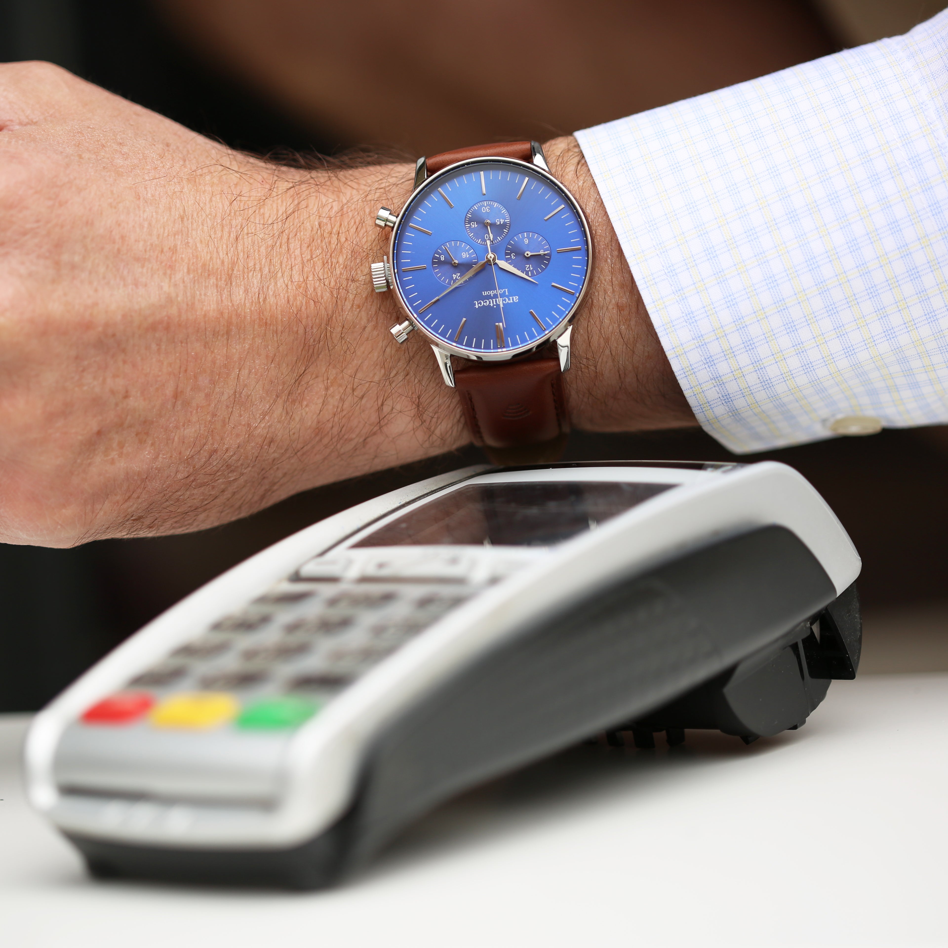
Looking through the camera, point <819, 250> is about 316 millimetres away.
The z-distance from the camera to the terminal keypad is 211 millimetres.
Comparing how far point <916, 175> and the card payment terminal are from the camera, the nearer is the card payment terminal.
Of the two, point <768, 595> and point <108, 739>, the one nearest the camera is point <108, 739>.
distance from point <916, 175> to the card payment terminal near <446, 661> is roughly 189 millimetres
